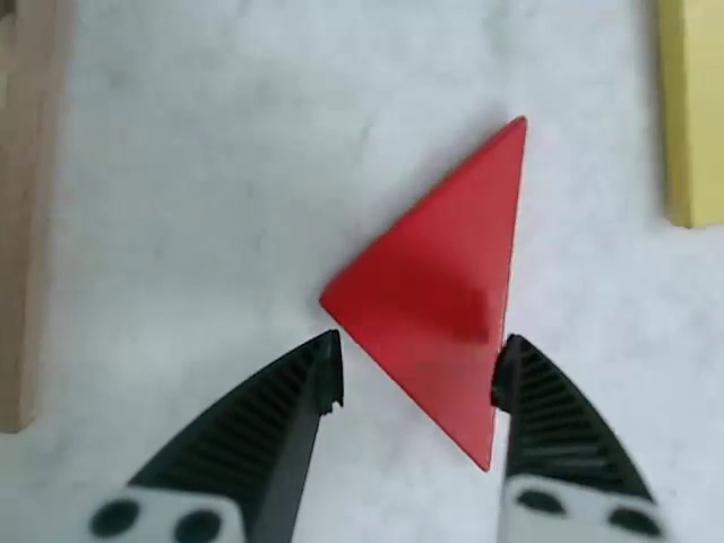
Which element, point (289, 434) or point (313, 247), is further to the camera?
point (313, 247)

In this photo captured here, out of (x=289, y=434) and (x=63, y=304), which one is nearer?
(x=289, y=434)

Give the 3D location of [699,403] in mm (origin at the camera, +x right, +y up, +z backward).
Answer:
(99, -40, -149)

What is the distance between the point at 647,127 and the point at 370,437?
114mm

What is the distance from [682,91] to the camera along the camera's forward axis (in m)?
0.126

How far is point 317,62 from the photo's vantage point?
132 mm

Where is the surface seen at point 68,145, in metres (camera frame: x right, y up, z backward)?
(-0.075, 0.031, -0.135)

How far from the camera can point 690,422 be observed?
5.91 inches

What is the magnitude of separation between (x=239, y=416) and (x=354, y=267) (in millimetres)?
56

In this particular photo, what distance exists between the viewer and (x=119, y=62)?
133mm

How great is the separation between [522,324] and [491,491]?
54 mm

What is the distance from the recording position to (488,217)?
0.448 feet

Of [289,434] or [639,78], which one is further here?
[639,78]

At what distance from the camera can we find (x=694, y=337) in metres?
0.145

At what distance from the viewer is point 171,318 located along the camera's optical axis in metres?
0.147

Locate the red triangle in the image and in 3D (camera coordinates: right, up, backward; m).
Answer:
[436,284], at (0.022, -0.006, -0.141)

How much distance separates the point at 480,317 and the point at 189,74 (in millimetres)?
101

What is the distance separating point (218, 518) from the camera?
0.243 ft
